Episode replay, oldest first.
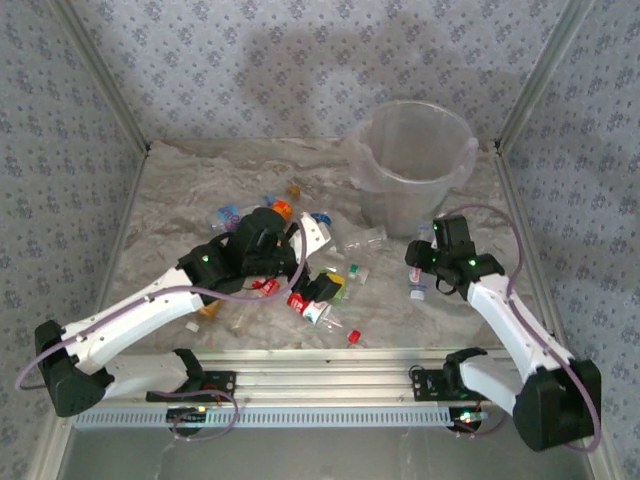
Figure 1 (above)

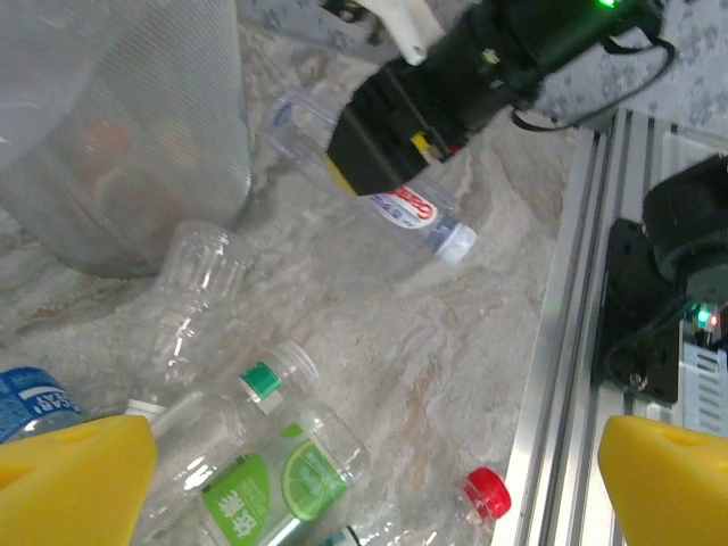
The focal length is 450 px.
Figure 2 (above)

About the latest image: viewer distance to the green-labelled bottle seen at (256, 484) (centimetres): 27.3
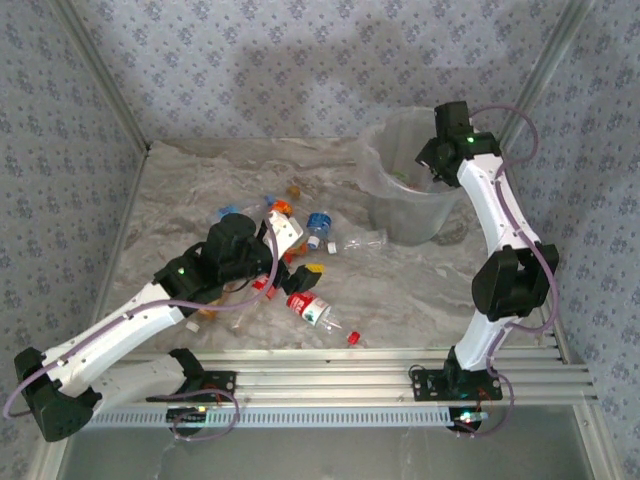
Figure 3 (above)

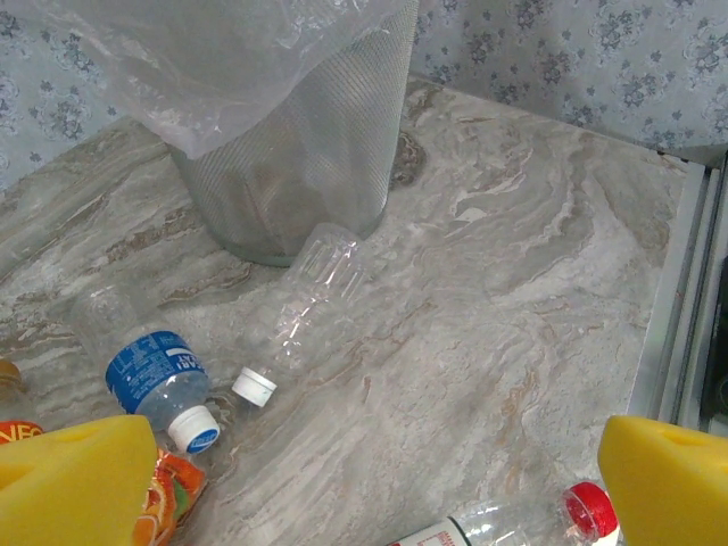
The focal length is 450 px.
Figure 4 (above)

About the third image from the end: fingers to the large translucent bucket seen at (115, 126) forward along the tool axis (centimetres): 21.9
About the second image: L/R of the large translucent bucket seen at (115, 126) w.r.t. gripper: left
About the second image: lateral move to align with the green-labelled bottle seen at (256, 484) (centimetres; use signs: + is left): +7.2
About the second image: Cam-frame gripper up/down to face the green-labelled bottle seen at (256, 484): down
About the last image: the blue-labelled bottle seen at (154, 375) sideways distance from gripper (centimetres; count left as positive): +15.8
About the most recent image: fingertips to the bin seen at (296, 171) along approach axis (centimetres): 30.0
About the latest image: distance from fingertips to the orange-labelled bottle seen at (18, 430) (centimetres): 34.2
